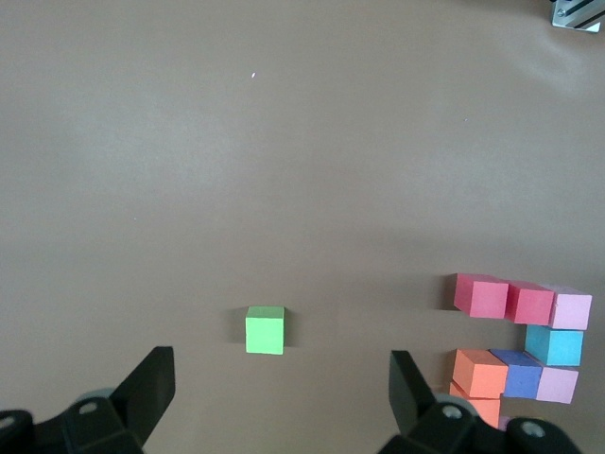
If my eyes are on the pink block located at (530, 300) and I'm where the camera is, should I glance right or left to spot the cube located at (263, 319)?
left
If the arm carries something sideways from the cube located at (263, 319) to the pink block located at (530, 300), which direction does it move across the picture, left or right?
right
